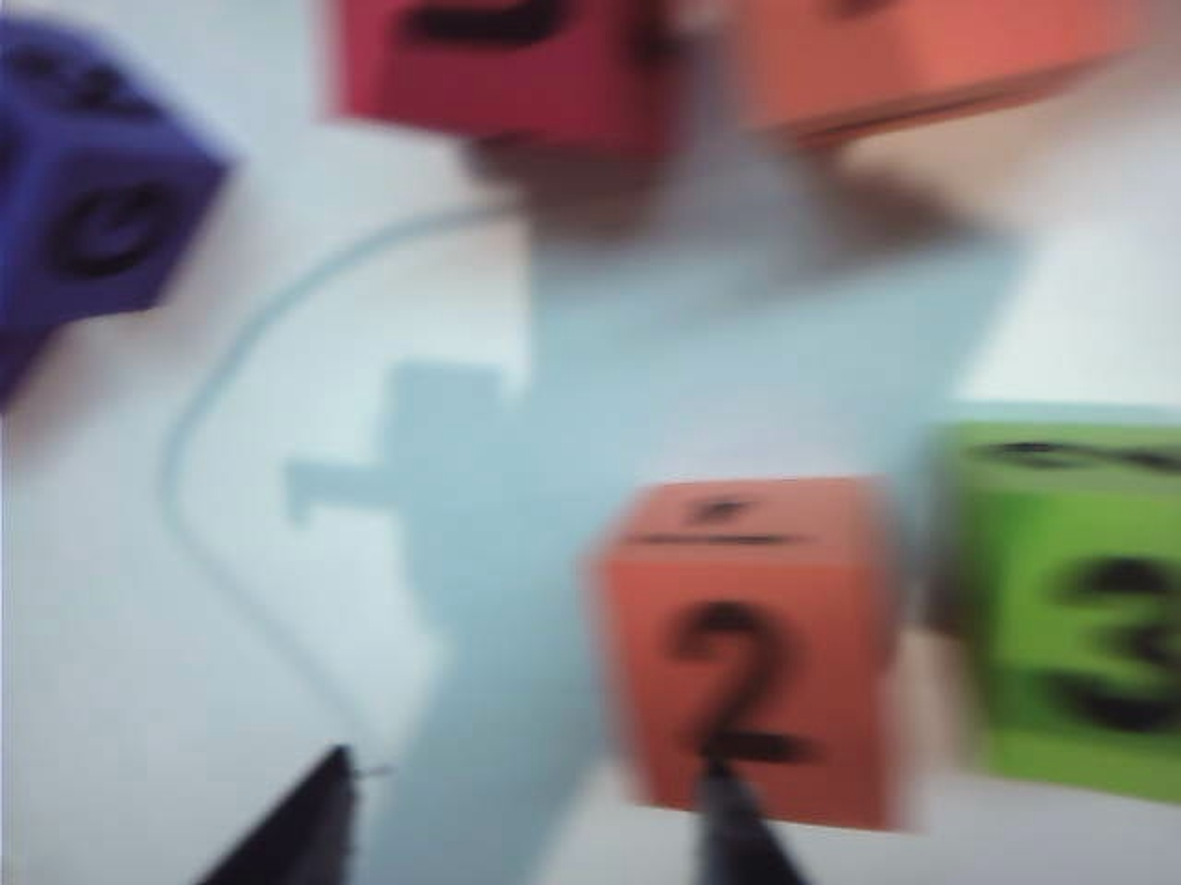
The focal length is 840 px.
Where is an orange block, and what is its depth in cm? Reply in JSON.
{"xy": [744, 589], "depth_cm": 14.3}
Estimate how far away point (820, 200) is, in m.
0.174
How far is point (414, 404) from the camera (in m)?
0.211
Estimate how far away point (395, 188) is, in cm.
19.8
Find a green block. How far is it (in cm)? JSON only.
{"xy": [1067, 507], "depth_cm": 12.7}
